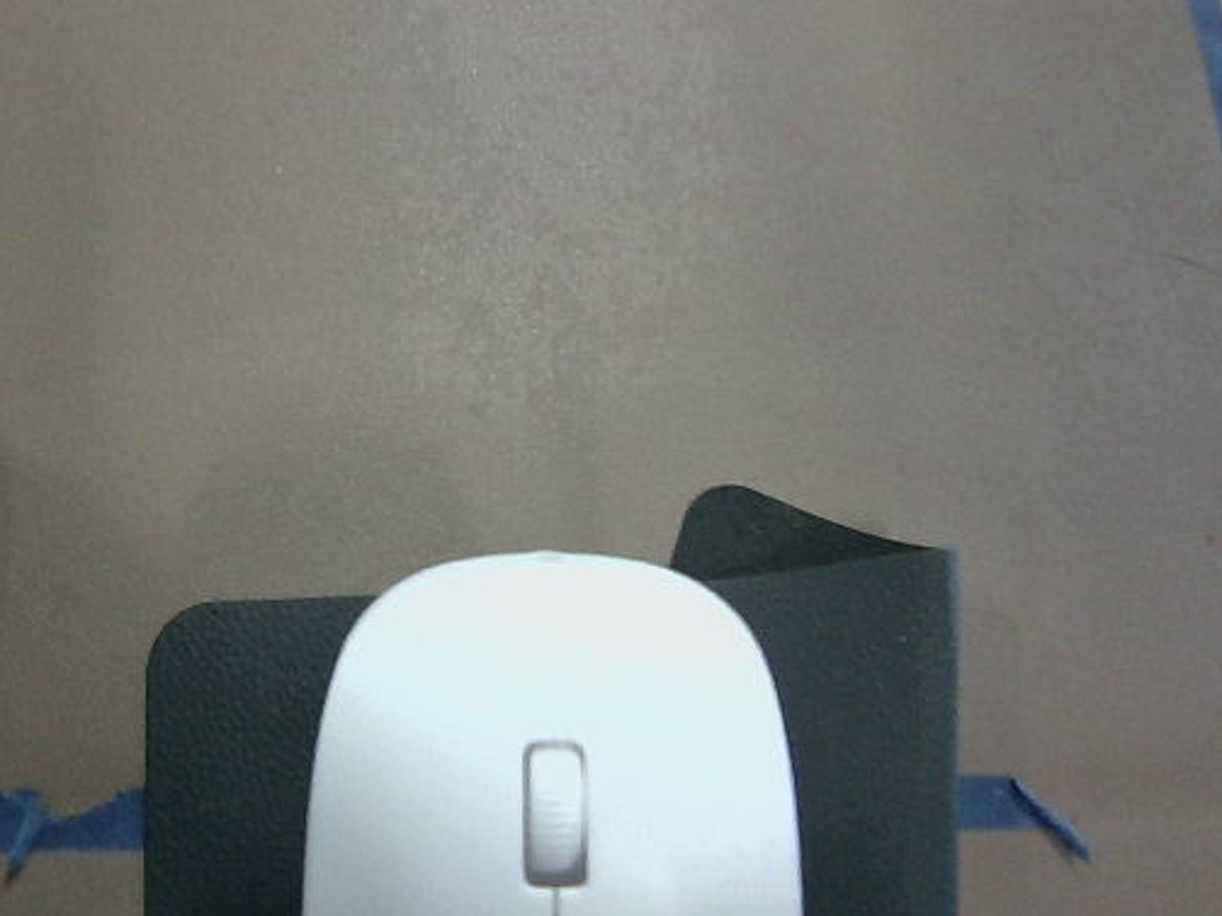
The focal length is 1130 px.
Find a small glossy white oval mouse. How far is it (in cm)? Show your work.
Pixel: (552, 832)
Edge pixels: (314, 784), (790, 784)
Size in pixels = 790 − 314 = 476 px
Real size ≈ 5.4 cm
Depth = focal length × real size ÷ size in pixels = 1130 × 5.4 ÷ 476 = 12.8 cm
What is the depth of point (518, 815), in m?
0.128
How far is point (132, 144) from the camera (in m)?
0.229
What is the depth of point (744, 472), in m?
0.229
